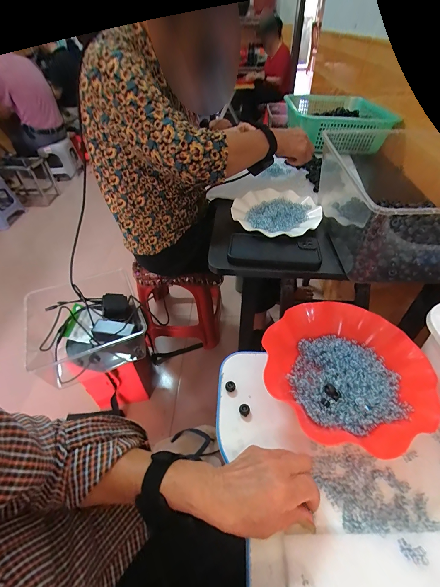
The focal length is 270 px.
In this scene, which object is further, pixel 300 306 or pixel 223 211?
pixel 223 211

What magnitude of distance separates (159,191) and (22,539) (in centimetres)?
72.5

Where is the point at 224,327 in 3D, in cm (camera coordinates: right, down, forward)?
(2.3, 16.5, 133.0)

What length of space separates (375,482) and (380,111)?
0.948 metres

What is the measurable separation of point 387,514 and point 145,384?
3.182ft

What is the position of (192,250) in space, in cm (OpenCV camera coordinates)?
(-8.8, -14.0, 89.5)

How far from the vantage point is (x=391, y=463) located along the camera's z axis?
353mm

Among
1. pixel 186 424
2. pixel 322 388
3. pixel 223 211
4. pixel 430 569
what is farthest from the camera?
pixel 186 424

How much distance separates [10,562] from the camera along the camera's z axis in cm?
26.3

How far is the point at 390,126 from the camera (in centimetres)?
77.1

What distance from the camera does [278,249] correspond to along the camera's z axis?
20.11 inches

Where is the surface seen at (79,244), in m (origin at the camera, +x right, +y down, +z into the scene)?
(-0.870, -0.304, 1.705)

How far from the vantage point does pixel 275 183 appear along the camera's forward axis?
27.74 inches

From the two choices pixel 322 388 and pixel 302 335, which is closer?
pixel 322 388

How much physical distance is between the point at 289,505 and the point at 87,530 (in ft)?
0.851

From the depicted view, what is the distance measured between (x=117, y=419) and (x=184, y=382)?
0.805 meters

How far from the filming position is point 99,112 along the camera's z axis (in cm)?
58.0

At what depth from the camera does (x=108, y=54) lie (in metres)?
0.504

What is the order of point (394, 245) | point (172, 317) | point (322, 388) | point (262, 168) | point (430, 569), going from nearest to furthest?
point (430, 569) < point (322, 388) < point (394, 245) < point (262, 168) < point (172, 317)

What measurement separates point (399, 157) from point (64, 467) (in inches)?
39.08

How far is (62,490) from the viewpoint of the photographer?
0.989ft

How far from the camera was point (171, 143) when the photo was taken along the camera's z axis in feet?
1.665

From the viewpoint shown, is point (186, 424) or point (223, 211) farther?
point (186, 424)
